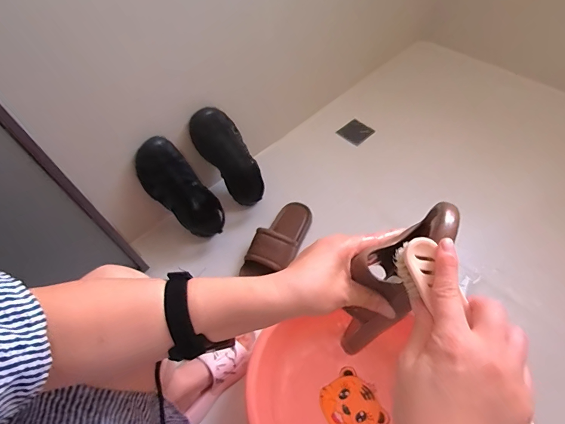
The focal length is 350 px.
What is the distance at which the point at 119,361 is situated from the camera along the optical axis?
1.028ft

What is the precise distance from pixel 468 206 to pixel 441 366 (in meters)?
0.956

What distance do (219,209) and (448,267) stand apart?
72.5 centimetres

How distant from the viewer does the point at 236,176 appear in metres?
0.925

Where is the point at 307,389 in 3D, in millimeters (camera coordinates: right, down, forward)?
(51, 367, 719)

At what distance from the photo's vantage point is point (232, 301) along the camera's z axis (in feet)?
1.024

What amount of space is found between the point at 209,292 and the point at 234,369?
48.7 centimetres

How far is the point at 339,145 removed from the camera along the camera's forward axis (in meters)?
1.187

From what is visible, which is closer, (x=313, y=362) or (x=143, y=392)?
(x=143, y=392)

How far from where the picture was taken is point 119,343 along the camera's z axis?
300 mm

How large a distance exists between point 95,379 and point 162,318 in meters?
0.096

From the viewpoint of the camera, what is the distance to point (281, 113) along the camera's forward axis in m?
1.770

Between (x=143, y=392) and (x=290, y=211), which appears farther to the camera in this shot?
(x=290, y=211)

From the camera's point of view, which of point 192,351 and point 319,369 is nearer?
point 192,351

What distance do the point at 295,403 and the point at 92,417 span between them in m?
0.459

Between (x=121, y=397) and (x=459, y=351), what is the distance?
12.89 inches

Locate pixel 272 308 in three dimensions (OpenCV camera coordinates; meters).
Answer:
(-0.010, 0.088, 0.319)

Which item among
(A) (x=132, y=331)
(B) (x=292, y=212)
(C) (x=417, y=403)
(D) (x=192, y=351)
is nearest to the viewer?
(C) (x=417, y=403)

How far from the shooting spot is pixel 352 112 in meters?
1.223

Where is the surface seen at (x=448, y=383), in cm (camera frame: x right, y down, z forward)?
(11.0, 11.3, 23.0)

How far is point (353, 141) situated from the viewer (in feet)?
3.911

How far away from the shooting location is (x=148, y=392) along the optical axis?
389mm

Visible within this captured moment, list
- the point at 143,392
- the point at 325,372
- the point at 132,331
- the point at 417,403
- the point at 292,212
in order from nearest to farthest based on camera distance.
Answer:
the point at 417,403 < the point at 132,331 < the point at 143,392 < the point at 325,372 < the point at 292,212
